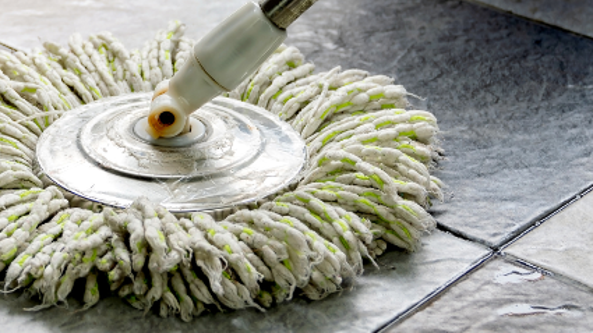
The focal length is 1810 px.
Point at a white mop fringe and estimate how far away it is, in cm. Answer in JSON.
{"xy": [149, 240], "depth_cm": 99.8}
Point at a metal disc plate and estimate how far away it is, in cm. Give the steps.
Position in the image: (170, 166)
Opposite edges: (36, 152), (304, 158)
Span in the image = sqrt((304 - 36)^2 + (158 - 152)^2) = 268 px
True span ≈ 16.1 cm
Distance from the camera = focal length * true span / span in the image = 1810 * 16.1 / 268 = 108.7 cm
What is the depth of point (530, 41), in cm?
129.5
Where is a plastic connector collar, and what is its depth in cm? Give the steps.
Position in the image: (215, 67)
Opposite edges: (149, 128), (267, 18)
Span in the image = sqrt((267 - 149)^2 + (128 - 18)^2) = 161 px
True span ≈ 9.4 cm
Distance from the camera = focal length * true span / span in the image = 1810 * 9.4 / 161 = 105.7 cm
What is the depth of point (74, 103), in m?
1.156
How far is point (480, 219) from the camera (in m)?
1.081
